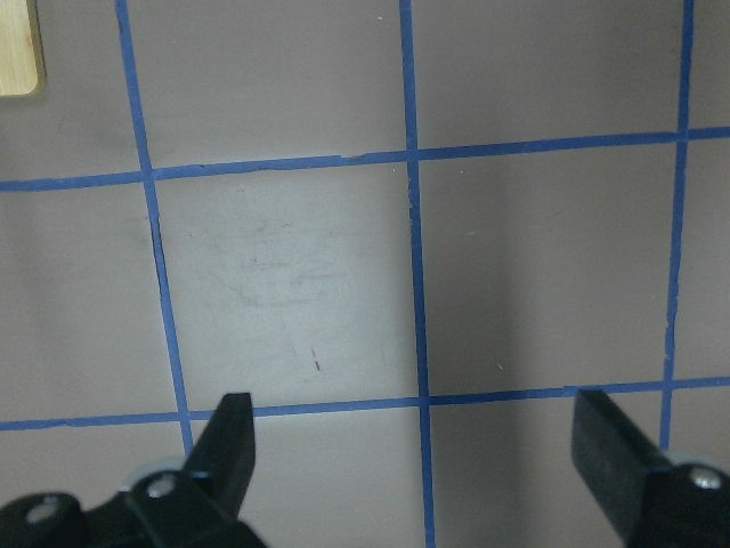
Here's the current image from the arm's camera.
How long would a straight line from the surface at column 687, row 276 to the surface at column 303, row 123 be? Answer in centimetres. Round it. Leave out the unit.
=> 38
Quick sanity check: the surface at column 76, row 248 more than 40 centimeters out from the camera?
=> Yes
Depth of the surface at column 112, row 331 from the viewer? Answer in centimetres. Round it. Leave out the unit.
=> 51
distance camera the surface at column 419, row 126
Answer in centimetres. Round it. Leave out the unit.
=> 47
